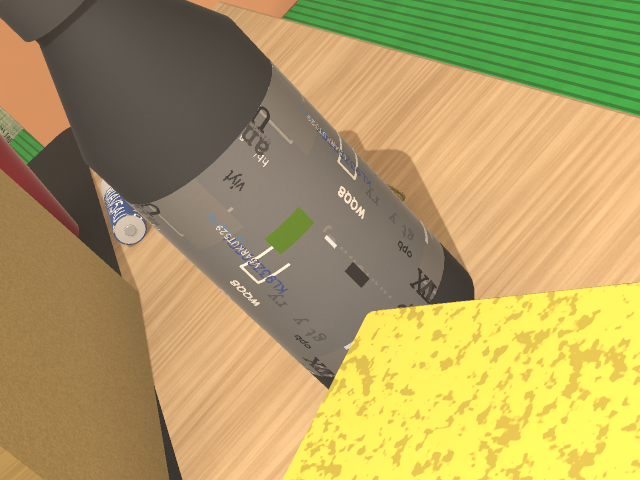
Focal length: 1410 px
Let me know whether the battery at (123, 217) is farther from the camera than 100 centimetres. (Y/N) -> N
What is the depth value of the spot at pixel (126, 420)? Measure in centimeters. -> about 45.5 centimetres
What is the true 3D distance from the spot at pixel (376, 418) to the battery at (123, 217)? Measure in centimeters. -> about 27.4 centimetres
